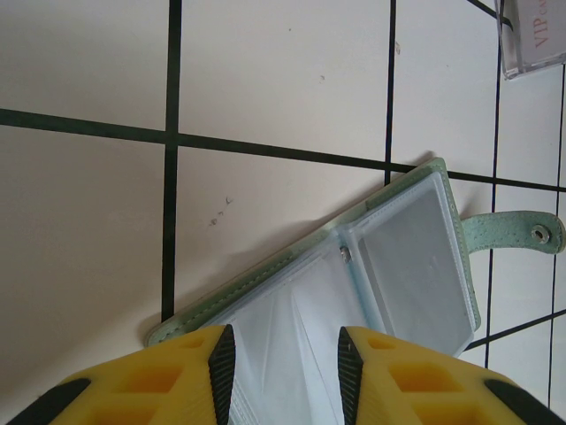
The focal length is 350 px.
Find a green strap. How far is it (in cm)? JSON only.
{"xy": [535, 230], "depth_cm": 17.4}
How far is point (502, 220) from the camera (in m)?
0.187
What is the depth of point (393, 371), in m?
0.068
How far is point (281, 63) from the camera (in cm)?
13.0
